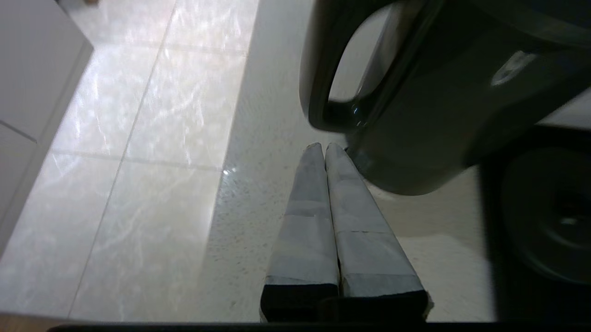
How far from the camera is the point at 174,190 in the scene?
1.206m

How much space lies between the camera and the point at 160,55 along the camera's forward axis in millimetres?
1464

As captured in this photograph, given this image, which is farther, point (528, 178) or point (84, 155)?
point (84, 155)

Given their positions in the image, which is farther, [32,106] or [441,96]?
[32,106]

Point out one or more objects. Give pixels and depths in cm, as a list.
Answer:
- kettle [438, 115]: 21.3 cm

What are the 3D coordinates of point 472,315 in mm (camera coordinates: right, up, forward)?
(173, -140, 287)

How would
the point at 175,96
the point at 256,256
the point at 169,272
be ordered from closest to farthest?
1. the point at 256,256
2. the point at 169,272
3. the point at 175,96

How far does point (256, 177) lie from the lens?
1.089 feet

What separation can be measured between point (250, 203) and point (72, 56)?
149.8 cm

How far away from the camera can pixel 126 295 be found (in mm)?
1071

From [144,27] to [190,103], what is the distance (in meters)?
0.560

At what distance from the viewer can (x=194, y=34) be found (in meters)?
1.519

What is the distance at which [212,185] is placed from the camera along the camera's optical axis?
1216mm

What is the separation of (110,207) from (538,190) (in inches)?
51.61

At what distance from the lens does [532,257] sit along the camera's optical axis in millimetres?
296

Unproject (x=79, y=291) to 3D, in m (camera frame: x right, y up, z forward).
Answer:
(-0.774, -0.433, 1.073)

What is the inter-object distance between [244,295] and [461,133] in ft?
0.775

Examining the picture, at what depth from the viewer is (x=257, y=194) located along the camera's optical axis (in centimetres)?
32.5
